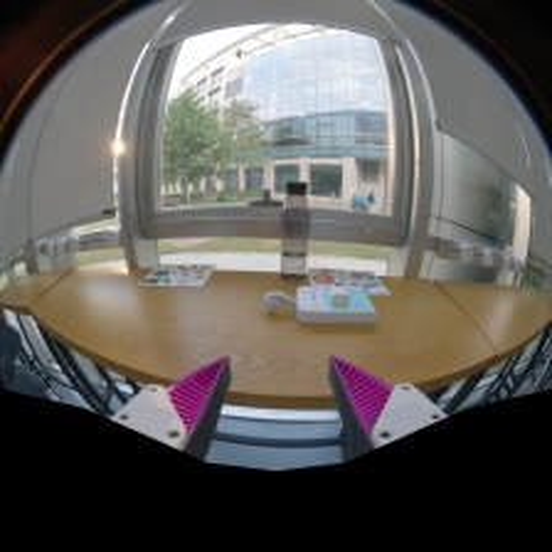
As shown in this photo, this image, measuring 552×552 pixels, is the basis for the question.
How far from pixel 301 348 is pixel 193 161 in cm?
67.9

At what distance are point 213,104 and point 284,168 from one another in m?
0.362

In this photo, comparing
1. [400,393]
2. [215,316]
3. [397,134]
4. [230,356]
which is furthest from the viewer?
[397,134]

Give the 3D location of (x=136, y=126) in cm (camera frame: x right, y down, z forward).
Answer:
(-47.7, -50.6, 46.9)

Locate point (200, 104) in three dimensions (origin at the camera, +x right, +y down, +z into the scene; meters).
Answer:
(-0.268, -0.603, 0.540)

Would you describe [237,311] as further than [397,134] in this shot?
No

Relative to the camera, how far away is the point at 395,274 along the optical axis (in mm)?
671

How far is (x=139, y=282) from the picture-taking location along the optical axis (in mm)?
547

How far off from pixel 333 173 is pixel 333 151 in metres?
0.076

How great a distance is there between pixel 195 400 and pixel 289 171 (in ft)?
2.210

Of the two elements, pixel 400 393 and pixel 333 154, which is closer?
pixel 400 393

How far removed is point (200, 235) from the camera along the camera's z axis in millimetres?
678

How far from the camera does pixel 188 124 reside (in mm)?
572

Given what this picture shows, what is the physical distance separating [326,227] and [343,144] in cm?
29.1

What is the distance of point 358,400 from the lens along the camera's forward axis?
0.301ft

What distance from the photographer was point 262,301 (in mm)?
476

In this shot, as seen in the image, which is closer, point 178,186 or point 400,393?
point 400,393

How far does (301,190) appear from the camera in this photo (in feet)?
1.600

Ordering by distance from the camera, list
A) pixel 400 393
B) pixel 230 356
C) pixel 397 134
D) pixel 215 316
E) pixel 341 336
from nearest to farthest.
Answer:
pixel 400 393 → pixel 230 356 → pixel 341 336 → pixel 215 316 → pixel 397 134

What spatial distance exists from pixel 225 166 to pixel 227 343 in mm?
566

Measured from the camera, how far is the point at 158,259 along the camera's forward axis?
30.77 inches

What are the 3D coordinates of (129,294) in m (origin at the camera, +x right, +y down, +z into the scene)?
(-0.394, 0.051, 0.477)

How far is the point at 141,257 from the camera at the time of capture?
2.196ft
